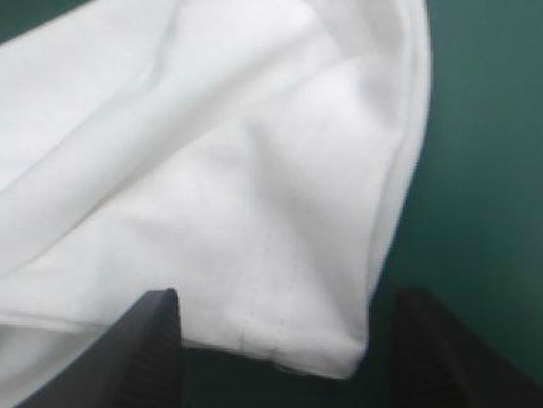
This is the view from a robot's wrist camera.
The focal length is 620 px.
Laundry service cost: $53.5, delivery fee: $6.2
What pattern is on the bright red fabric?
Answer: The fabric is white and looks plain, not red.
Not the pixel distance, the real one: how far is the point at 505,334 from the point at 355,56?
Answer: ~2.6 inches
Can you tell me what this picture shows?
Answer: A close-up of creased white fabric lying on a dark green surface, with two dark gripper fingers at the bottom edge.
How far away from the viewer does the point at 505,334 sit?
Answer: ~5.0 inches
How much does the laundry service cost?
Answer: $53.5
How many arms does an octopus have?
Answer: An octopus has eight arms.
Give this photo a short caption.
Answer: White cloth on a dark green surface
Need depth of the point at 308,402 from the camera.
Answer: ~5.4 inches
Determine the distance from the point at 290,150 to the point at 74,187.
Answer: ~1.8 inches
